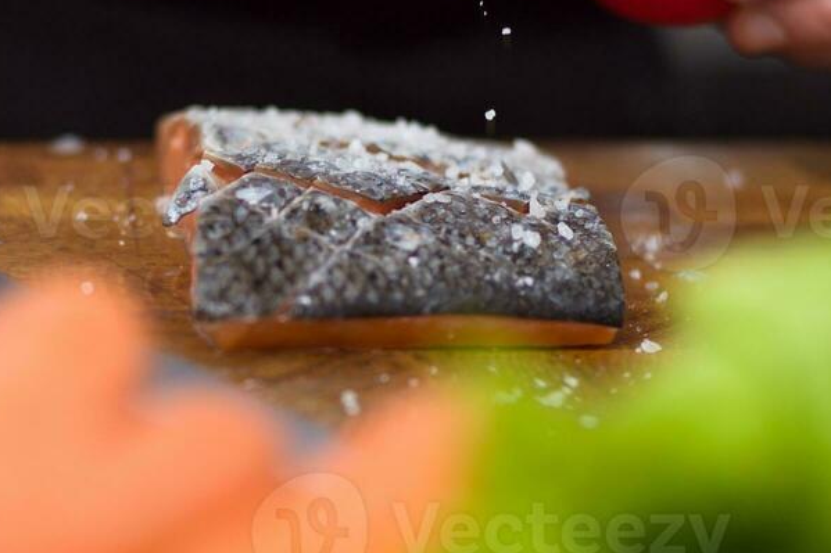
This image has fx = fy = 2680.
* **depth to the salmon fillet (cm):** 62.1
